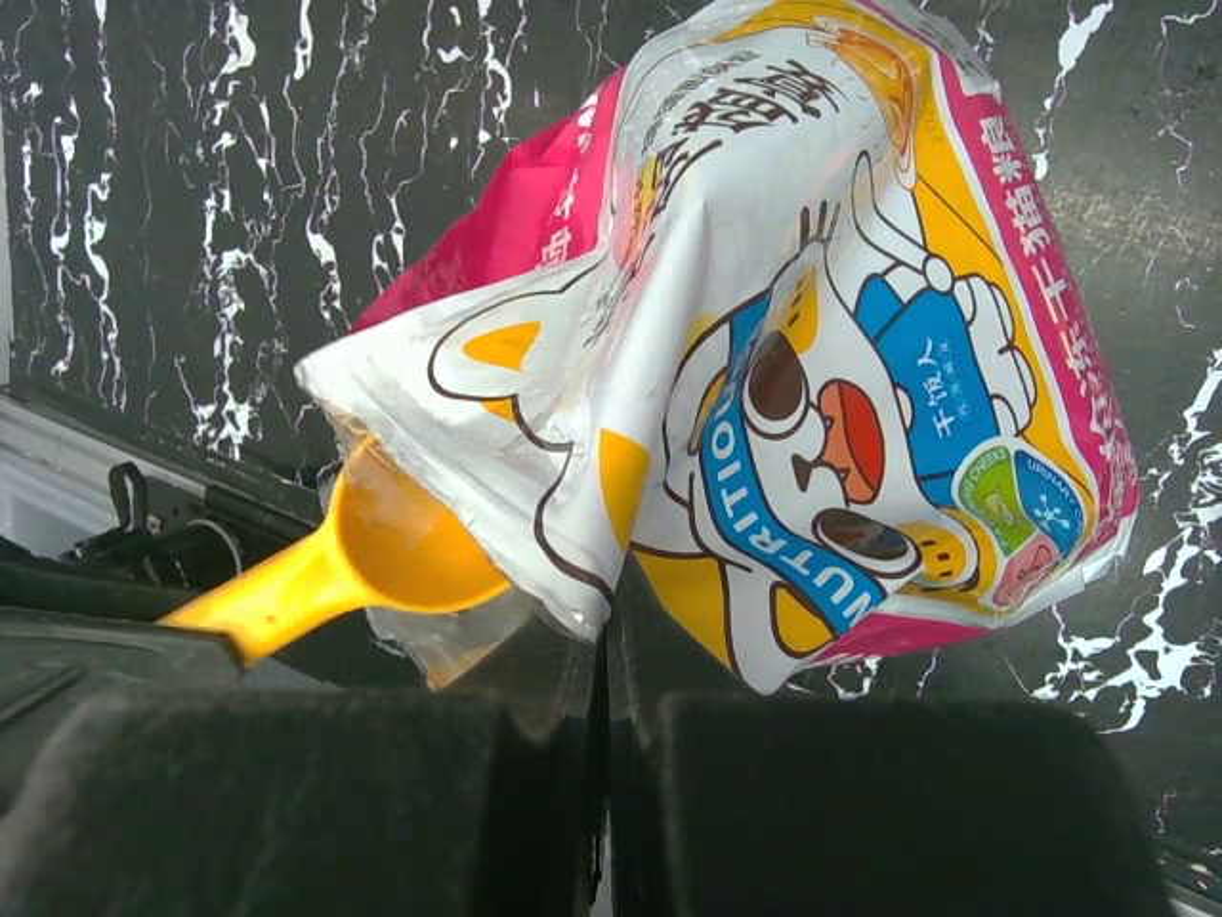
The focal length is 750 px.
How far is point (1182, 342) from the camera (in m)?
0.337
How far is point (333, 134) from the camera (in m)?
0.473
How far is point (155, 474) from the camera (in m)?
0.609
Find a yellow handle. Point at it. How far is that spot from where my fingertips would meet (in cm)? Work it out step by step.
Where the fingertips would meet: pixel (604, 565), depth ≈ 14.9 cm
Yellow handle: pixel (287, 597), depth ≈ 20.7 cm
Ahead = object depth - fingertip depth = 20.7 - 14.9 = 5.8 cm
Right of the fingertips ≈ -8.9 cm
Down from the fingertips ≈ 1.7 cm
Straight-line distance = √(ahead² + right² + down²) = √(5.8² + (-8.9)² + 1.7²) = 10.8 cm
